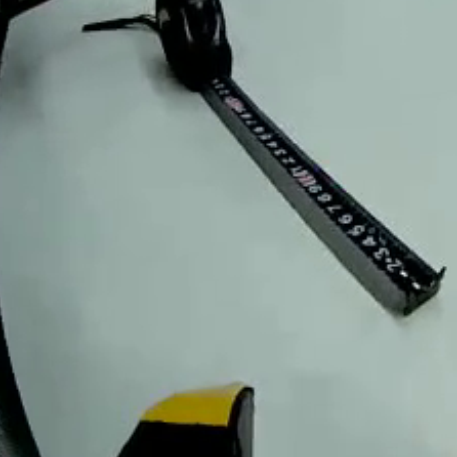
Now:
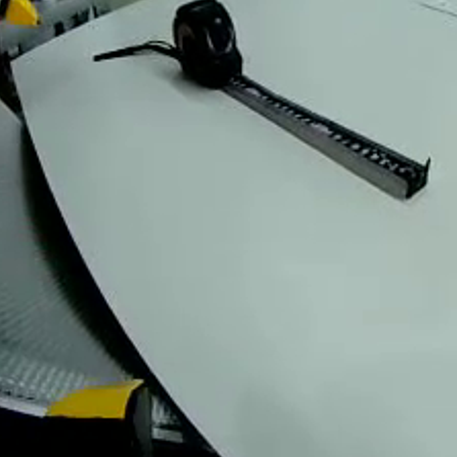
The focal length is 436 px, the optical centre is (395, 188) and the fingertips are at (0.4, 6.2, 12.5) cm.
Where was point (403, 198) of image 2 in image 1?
[399, 313]
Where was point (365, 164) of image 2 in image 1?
[354, 253]
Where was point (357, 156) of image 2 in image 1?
[344, 237]
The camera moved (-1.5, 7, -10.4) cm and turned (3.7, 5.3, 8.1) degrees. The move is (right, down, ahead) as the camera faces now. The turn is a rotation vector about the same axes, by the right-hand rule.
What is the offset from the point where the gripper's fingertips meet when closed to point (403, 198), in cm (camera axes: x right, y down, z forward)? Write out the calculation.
In image 1: (399, 313)
Lens distortion: small
With the camera's turn undone = (399, 313) rotated by (-3.7, -5.3, -8.1) degrees = (378, 345)
Disparity in y = 345 − 198 = 147 px
Pixels from centre = 345 − 188 = 157 px
Depth = (focal length × move down − pixels from centre × move ahead) ÷ disparity = (436 × 7 − 157 × (-10.4)) ÷ 147 = (3052 − (-1632.8)) ÷ 147 = 4684.8 ÷ 147 = 31.9 cm
Right of the camera = (x − centre x) × depth ÷ focal length = (403 − 395) × 31.9 ÷ 436 = 0.6 cm
Down from the camera = (y − centre y) × depth ÷ focal length = (198 − 188) × 31.9 ÷ 436 = 0.7 cm
From the fingertips = (right, down, depth) − fingertips = (0.6, 0.7, 31.9) − (0.4, 6.2, 12.5) = (0.2, -5.5, 19.4) cm
Between the fingers? no
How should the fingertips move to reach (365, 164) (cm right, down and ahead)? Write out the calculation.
In image 1: (354, 253)
Lens distortion: small
With the camera's turn undone = (354, 253) rotated by (-3.7, -5.3, -8.1) degrees = (324, 291)
Disparity in y = 291 − 164 = 127 px
Pixels from centre = 291 − 188 = 103 px
Depth = (focal length × move down − pixels from centre × move ahead) ÷ disparity = (436 × 7 − 103 × (-10.4)) ÷ 127 = (3052 − (-1071.2)) ÷ 127 = 4123.2 ÷ 127 = 32.5 cm
Right of the camera = (x − centre x) × depth ÷ focal length = (365 − 395) × 32.5 ÷ 436 = -2.2 cm
Down from the camera = (y − centre y) × depth ÷ focal length = (164 − 188) × 32.5 ÷ 436 = -1.8 cm
From the fingertips = (right, down, depth) − fingertips = (-2.2, -1.8, 32.5) − (0.4, 6.2, 12.5) = (-2.6, -8.0, 20.0) cm
Between the fingers? no
